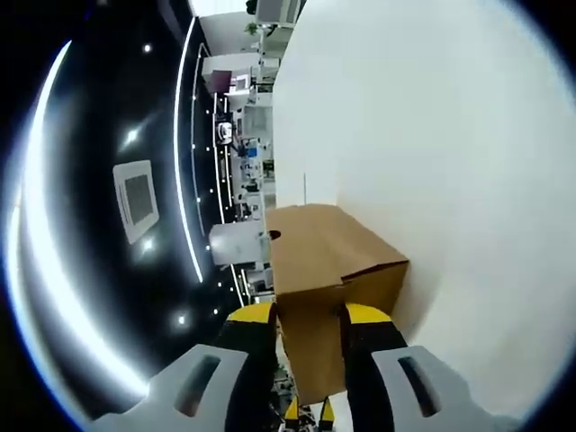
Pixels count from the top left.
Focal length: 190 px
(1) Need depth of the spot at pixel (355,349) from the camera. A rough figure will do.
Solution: 0.07 m
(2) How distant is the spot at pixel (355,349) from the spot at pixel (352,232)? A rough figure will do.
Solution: 0.12 m
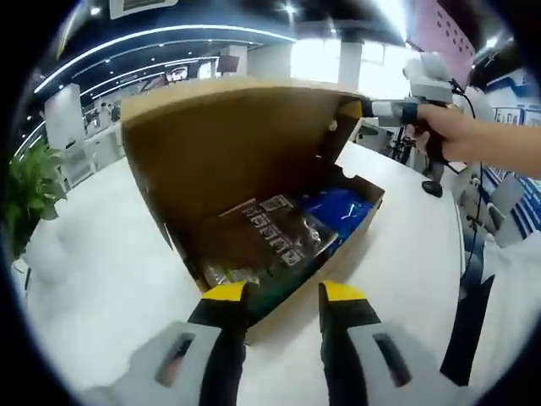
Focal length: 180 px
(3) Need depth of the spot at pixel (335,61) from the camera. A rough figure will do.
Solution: 3.28 m
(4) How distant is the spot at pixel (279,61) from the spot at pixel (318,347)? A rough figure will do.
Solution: 6.14 m
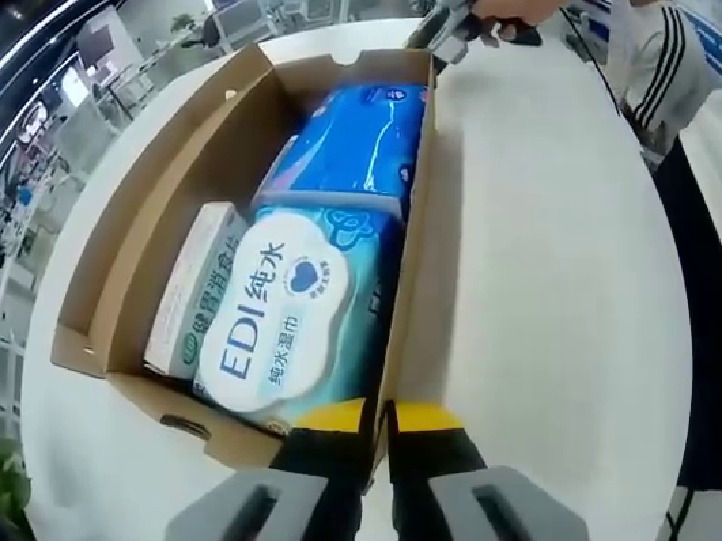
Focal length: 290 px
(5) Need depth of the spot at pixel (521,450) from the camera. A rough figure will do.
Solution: 0.13 m
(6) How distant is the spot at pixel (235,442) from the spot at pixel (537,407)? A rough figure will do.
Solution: 0.17 m
